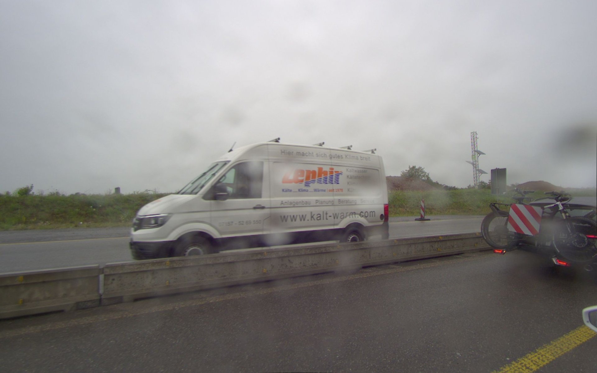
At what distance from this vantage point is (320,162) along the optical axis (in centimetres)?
688

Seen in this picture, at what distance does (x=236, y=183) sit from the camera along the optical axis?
591 cm

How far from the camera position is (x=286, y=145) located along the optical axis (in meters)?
6.57

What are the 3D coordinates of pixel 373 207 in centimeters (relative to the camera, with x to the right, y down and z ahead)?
(179, 45, 757)

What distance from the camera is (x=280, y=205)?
632 cm

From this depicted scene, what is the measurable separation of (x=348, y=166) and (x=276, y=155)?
1.74m

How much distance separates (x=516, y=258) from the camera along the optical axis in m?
5.12

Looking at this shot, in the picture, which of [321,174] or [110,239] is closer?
[321,174]

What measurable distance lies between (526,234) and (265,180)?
4.63m

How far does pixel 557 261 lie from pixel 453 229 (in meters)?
1.52

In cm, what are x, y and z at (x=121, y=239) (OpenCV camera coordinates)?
(-530, 145, 904)

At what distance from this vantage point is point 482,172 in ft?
18.1

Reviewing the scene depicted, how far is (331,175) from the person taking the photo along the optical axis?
7.01m

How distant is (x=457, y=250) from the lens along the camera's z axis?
5.55 m

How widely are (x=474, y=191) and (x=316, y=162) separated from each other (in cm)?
315

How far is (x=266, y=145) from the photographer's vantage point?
616cm

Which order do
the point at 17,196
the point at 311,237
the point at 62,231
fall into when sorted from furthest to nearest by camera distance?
the point at 17,196 → the point at 62,231 → the point at 311,237

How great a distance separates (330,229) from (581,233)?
4303mm

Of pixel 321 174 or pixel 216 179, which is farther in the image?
pixel 321 174

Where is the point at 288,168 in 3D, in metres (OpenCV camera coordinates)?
(-0.27, -0.42, 6.42)

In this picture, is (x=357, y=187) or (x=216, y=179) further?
(x=357, y=187)

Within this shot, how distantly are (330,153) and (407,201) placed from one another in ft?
8.86

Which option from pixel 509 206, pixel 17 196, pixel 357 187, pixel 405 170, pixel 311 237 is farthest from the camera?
pixel 17 196
